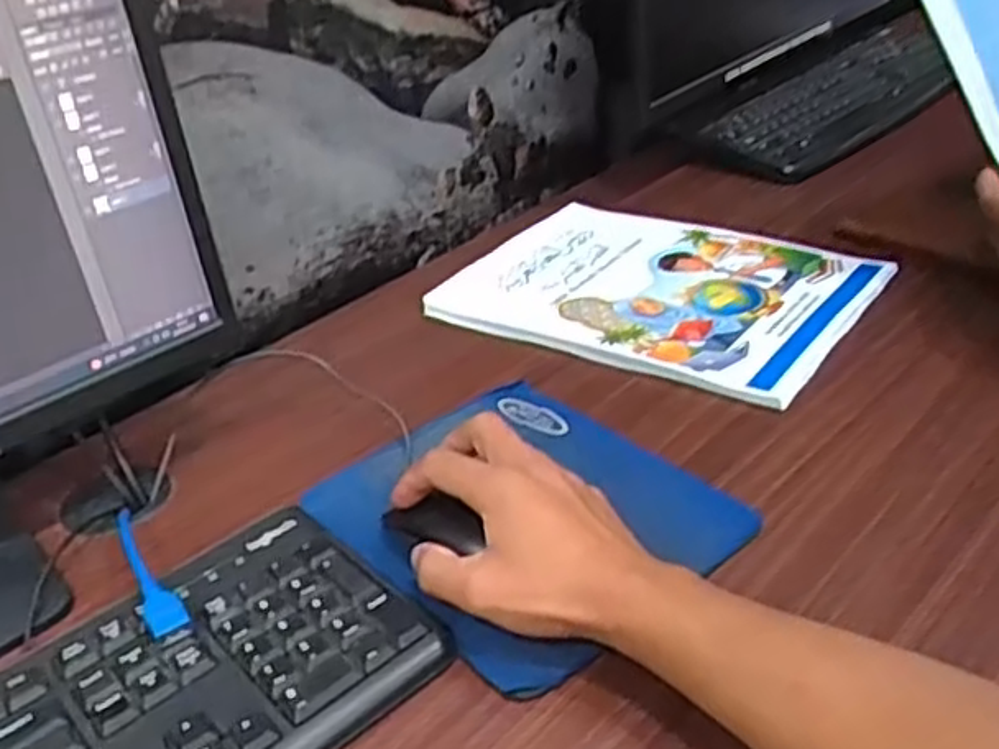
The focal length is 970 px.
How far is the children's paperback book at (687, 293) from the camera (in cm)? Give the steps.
Edge pixels: (424, 314), (895, 266)
Actual size ≈ 36.2 cm
Apparent size = √((895 − 424)² + (314 − 266)²) = 473 px
Distance = focal length × actual size ÷ apparent size = 970 × 36.2 ÷ 473 = 74.2 cm
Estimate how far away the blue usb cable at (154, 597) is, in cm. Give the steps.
Edge pixels: (118, 513), (180, 629)
Actual size ≈ 6.7 cm
Apparent size = √((180 − 118)² + (629 − 513)²) = 132 px
Distance = focal length × actual size ÷ apparent size = 970 × 6.7 ÷ 132 = 49.2 cm
